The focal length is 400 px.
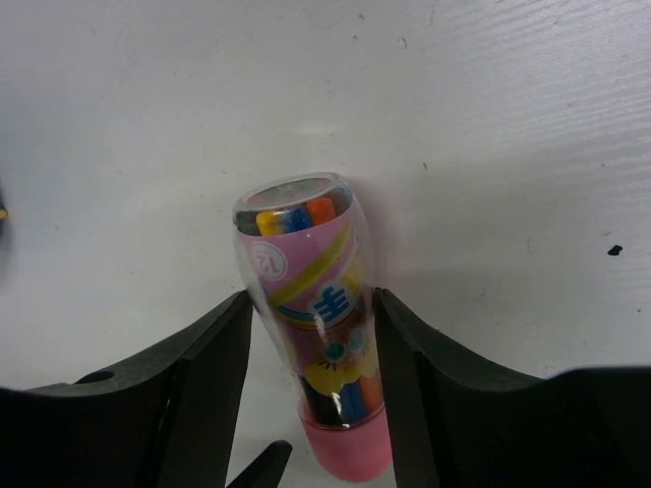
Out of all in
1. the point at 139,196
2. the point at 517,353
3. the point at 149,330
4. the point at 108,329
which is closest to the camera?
the point at 517,353

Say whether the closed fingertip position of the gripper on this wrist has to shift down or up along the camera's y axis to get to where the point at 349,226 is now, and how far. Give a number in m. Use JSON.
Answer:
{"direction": "up", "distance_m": 0.026}

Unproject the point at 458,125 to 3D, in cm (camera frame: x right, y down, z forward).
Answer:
(4.6, -4.3, 14.2)

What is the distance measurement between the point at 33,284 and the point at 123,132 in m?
0.20

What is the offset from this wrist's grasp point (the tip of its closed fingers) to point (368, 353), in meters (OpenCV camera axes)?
(0.021, 0.021, 0.003)

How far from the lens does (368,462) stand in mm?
163

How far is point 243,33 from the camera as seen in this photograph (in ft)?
0.56

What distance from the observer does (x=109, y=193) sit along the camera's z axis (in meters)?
0.25

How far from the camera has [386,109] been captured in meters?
0.15

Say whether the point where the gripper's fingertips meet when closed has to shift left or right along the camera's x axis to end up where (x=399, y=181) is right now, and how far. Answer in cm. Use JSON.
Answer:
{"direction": "right", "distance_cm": 3.4}

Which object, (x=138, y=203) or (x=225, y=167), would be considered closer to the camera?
(x=225, y=167)

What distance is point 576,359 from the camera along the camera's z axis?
14.8 cm

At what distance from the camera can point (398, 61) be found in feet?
0.47

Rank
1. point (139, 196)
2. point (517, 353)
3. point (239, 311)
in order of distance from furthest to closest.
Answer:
point (139, 196) → point (517, 353) → point (239, 311)

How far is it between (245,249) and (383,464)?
0.11 metres

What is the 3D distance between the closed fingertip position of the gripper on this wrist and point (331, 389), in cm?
3.5

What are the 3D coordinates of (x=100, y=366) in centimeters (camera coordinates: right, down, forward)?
(-18.7, 9.8, 32.7)

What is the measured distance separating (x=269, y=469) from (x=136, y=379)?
14.8cm

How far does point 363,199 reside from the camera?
0.17 meters

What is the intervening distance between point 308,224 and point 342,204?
0.55 inches

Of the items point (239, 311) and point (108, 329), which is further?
point (108, 329)

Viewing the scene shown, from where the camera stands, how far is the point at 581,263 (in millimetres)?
138

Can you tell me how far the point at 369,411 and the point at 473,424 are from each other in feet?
0.38

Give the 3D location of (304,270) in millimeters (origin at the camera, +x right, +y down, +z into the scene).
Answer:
(-7, 8, 130)

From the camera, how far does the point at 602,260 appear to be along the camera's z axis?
0.440ft

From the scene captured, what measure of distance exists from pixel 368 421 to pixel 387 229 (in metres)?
0.08

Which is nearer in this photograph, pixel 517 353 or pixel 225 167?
pixel 517 353
